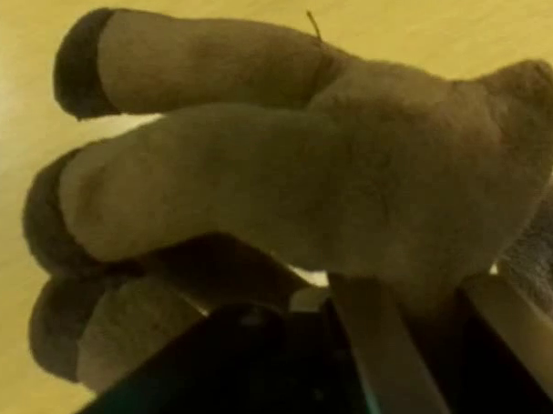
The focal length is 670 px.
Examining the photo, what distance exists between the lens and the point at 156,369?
0.104 metres

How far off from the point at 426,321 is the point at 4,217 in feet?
0.819

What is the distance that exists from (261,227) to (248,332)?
0.067 ft

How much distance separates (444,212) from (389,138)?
16 millimetres

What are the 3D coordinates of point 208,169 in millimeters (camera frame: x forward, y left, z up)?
(122, 13, 7)

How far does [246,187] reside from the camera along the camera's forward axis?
122 mm

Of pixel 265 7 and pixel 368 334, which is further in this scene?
pixel 265 7

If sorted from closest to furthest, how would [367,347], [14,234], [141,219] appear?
[367,347] → [141,219] → [14,234]

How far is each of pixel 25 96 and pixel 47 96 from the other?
0.011 metres

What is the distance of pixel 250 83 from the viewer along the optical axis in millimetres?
136

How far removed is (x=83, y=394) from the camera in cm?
31.6

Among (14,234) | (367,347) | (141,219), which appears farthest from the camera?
(14,234)

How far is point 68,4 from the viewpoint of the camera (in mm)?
332

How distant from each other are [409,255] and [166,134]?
0.165 feet

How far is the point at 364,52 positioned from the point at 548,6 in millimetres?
110

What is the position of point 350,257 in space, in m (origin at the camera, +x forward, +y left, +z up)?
(0.124, -0.014, -0.009)

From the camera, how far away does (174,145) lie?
12.3 cm

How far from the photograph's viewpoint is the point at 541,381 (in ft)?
0.318

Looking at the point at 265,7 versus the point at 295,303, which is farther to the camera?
the point at 265,7

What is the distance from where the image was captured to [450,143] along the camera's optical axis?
11.8 centimetres

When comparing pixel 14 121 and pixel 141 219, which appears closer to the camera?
pixel 141 219

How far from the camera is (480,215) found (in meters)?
0.120

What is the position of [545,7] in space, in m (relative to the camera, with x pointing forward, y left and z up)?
(0.372, -0.150, 0.111)
